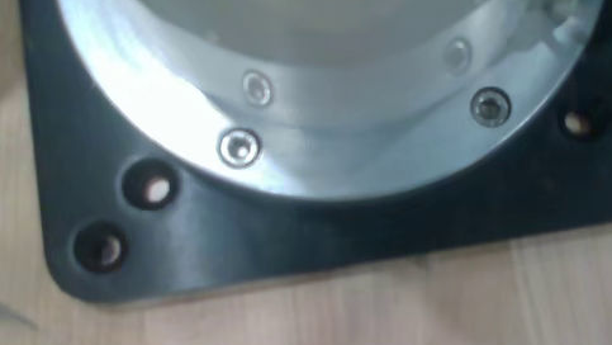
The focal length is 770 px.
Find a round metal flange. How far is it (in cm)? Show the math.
Position in the image: (378, 124)
Endpoints: (90, 73), (565, 75)
Size in pixels = sqrt((565 - 90)**2 + (75 - 73)**2) = 475 px
True size ~ 10.0 cm
Depth = focal length * true size / size in pixels = 770 * 10.0 / 475 = 16.2 cm
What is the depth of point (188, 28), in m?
0.136
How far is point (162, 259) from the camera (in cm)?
17.1
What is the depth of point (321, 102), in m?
0.156
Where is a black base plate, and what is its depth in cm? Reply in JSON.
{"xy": [218, 237], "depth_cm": 17.2}
